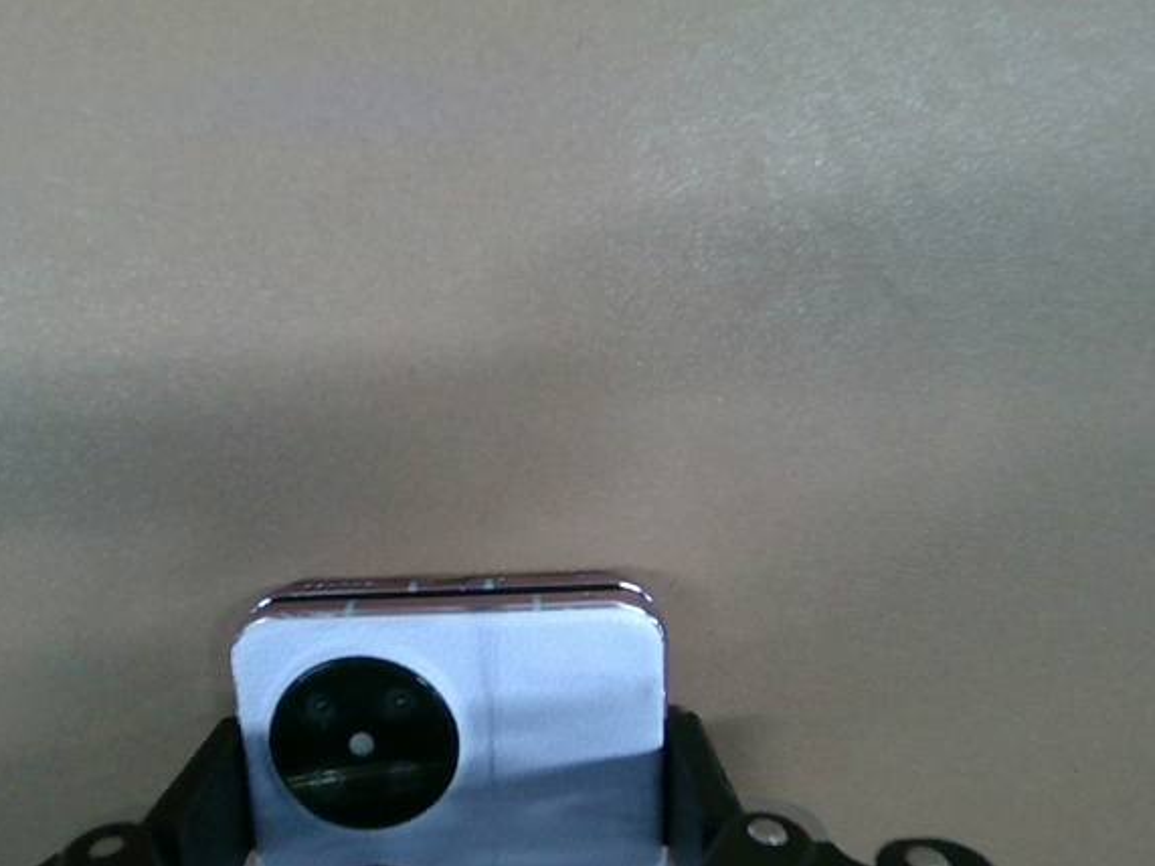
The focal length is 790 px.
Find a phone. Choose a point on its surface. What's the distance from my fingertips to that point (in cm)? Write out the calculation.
Where the fingertips would meet: at (461, 737), depth ≈ 16.4 cm
Phone: at (454, 753), depth ≈ 12.5 cm
Forward = object depth − fingertip depth = 12.5 − 16.4 = -3.9 cm
Right of the fingertips ≈ 0.1 cm
Down from the fingertips ≈ -1.1 cm
Total distance = √(forward² + right² + down²) = √((-3.9)² + 0.1² + (-1.1)²) = 4.1 cm
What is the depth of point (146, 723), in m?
0.14
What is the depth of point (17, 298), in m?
0.13
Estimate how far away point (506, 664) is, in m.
0.12
